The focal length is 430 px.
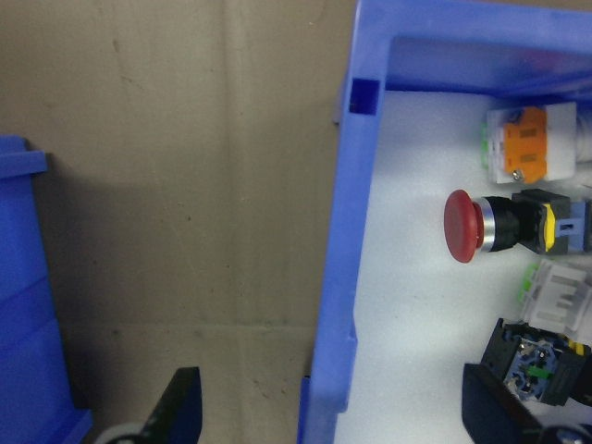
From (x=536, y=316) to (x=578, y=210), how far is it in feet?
0.207

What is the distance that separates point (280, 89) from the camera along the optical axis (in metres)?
0.259

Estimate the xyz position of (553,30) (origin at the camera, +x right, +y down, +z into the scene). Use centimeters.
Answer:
(7.6, -5.7, 12.7)

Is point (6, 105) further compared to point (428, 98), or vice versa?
point (6, 105)

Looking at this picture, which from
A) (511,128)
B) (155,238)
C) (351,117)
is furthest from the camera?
(155,238)

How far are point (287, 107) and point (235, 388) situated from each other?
0.652 feet

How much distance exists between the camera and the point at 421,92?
231 millimetres

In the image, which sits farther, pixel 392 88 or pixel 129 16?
pixel 129 16

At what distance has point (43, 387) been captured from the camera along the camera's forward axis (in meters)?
0.280

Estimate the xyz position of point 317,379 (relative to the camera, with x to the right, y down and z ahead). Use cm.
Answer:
(0.6, 5.6, 15.1)

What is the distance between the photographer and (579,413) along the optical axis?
10.46 inches

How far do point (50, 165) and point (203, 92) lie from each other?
4.43 inches

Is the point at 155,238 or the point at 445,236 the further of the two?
the point at 155,238

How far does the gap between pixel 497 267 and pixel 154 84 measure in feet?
0.764

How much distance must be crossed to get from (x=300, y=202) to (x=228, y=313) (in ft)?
0.302

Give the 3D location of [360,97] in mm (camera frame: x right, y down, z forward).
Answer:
(18, -38, 131)

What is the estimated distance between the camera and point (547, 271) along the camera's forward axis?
22.9 centimetres

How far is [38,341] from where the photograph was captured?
27.8 centimetres

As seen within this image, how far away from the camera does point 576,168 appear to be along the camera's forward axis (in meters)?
0.223

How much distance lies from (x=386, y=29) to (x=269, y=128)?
146 millimetres

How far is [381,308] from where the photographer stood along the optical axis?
260 mm

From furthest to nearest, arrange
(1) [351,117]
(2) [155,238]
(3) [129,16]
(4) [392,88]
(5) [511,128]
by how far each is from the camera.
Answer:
(2) [155,238] → (3) [129,16] → (4) [392,88] → (5) [511,128] → (1) [351,117]

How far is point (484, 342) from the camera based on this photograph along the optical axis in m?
0.261
